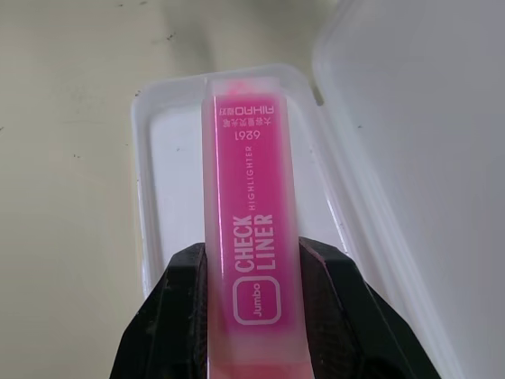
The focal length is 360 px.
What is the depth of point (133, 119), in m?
0.18
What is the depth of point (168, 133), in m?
0.18
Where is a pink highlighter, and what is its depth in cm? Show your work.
Pixel: (261, 368)
Edges: (207, 256), (298, 254)
Apparent size = sqrt((298 - 207)^2 + (256 - 254)^2) = 91 px
Actual size ≈ 2.3 cm
Depth = focal length * actual size / apparent size = 360 * 2.3 / 91 = 9.1 cm
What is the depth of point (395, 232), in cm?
13.6
